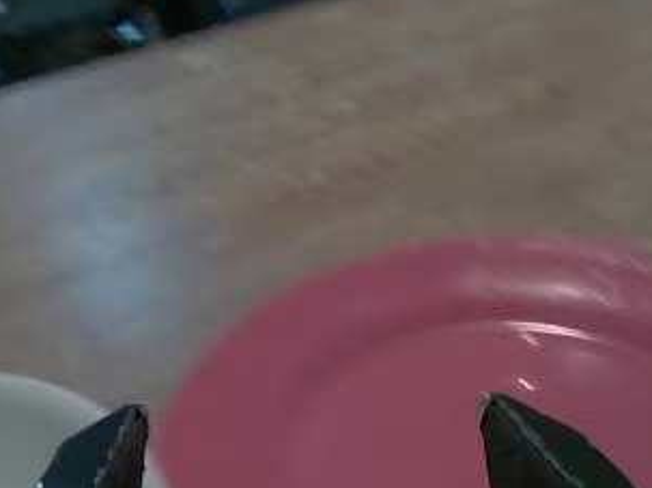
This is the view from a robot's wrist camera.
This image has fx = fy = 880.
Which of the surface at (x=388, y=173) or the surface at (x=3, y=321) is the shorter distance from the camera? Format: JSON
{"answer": "surface at (x=3, y=321)"}
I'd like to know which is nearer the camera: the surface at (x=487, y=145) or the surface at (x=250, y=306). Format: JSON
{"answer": "surface at (x=250, y=306)"}
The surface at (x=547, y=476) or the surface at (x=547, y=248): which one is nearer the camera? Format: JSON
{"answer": "surface at (x=547, y=476)"}
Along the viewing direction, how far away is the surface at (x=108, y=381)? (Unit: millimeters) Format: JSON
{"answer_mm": 295}
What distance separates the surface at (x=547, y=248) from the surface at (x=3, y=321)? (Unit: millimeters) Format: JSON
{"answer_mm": 203}
